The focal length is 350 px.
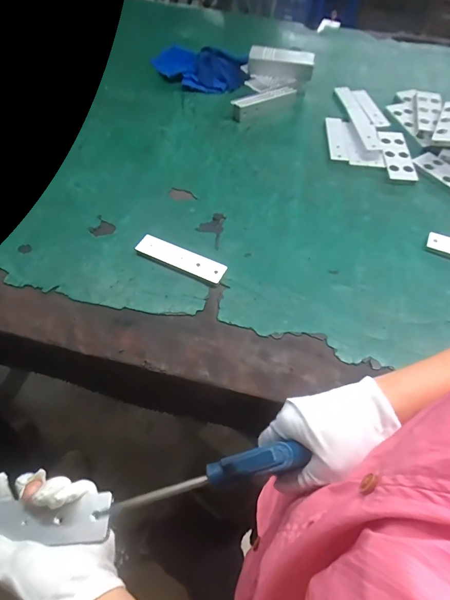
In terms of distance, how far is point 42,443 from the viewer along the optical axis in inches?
42.75

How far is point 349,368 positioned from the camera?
488 millimetres

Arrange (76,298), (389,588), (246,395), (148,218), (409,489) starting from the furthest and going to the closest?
1. (148,218)
2. (76,298)
3. (246,395)
4. (409,489)
5. (389,588)

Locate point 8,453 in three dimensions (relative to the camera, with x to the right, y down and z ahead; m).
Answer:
(-0.424, 0.300, 0.688)

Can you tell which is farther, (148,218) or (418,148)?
(418,148)

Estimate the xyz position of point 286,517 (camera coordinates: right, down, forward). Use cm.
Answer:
(4.8, 17.0, 27.6)

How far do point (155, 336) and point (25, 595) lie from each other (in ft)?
0.981

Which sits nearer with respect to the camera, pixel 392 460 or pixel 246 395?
pixel 392 460

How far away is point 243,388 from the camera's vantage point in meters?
0.472

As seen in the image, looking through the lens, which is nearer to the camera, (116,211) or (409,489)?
(409,489)

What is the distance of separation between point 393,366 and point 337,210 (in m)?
0.311

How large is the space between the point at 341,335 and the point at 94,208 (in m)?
0.486

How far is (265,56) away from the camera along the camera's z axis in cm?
81.9

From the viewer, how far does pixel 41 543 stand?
308mm

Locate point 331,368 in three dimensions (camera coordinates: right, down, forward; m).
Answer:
(0.147, 0.095, 0.488)

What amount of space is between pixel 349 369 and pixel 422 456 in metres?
0.319

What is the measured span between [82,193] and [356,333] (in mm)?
547

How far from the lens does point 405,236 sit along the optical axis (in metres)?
0.619

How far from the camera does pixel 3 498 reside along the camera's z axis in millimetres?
341

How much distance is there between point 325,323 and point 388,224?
241 mm

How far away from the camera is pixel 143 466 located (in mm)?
1067

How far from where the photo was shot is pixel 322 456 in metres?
0.268

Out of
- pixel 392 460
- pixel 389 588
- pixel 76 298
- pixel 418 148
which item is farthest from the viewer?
pixel 418 148
